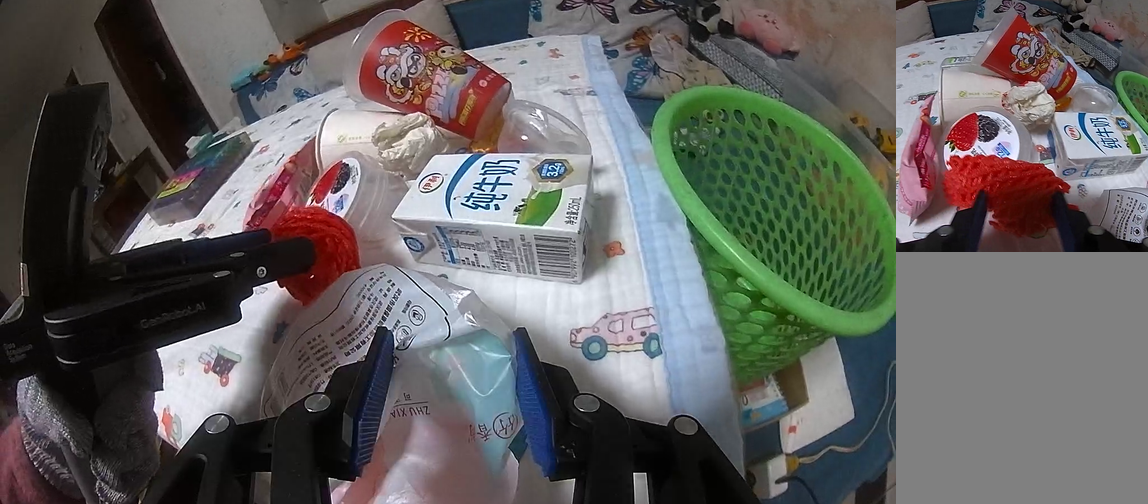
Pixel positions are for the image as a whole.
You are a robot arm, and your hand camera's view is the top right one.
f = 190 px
the spot at column 1083, row 171 z-depth = 7 in
larger camera distance the spot at column 930, row 167 or the spot at column 1093, row 130 = the spot at column 1093, row 130
depth reading for the spot at column 1046, row 17 = 44 in
the spot at column 920, row 83 to the spot at column 1005, row 163 depth separation = 7 in
the spot at column 1004, row 180 depth from viewpoint = 5 in
